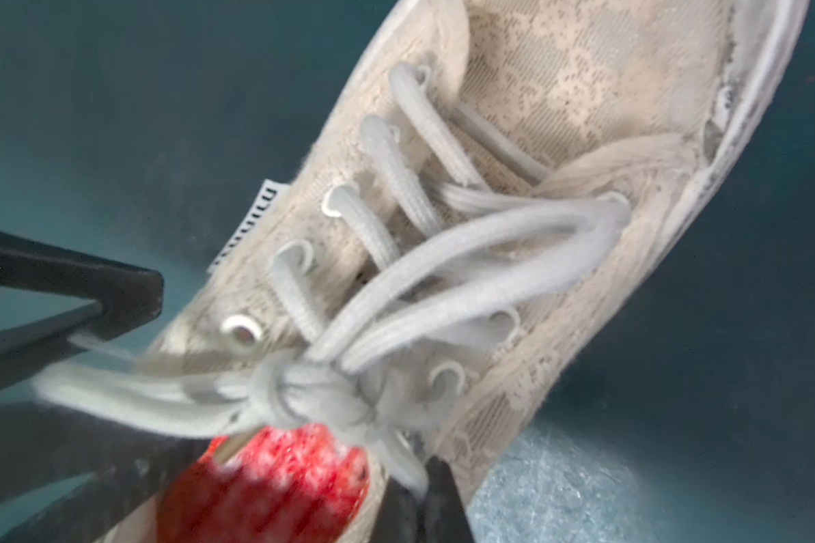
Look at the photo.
On which side, left or right, of the fingers is the shoe near (560, 87)?
=> Right.
In the wrist image, what vertical offset does the shoe near (560, 87) have from the end effector's pointing axis?
=> Up by 2.5 in.
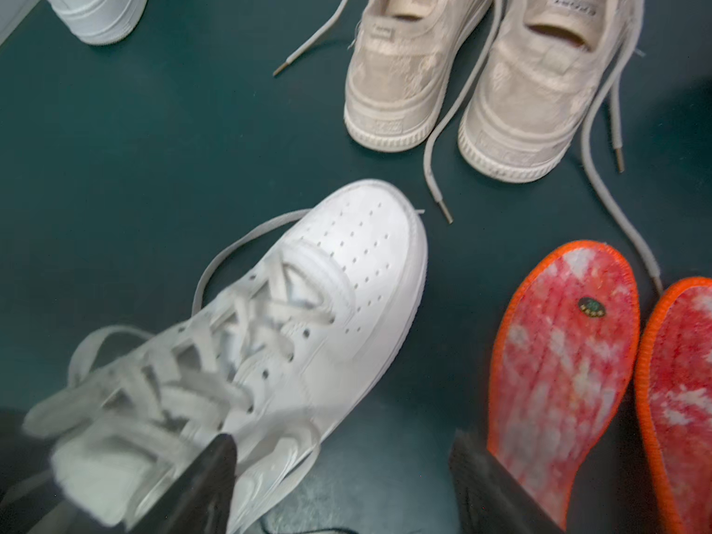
On which side, left or right, of the fingers is the white sneaker near (264, 370)?
=> Left.
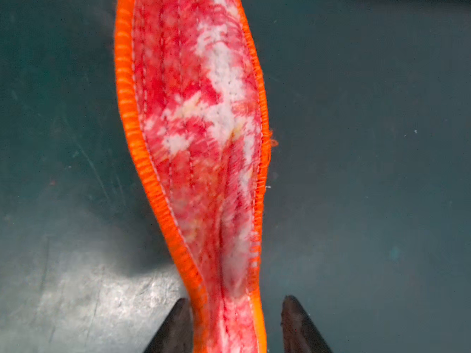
On which side, left or right, of the fingers is the orange-edged red-and-white insole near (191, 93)?
=> Left.
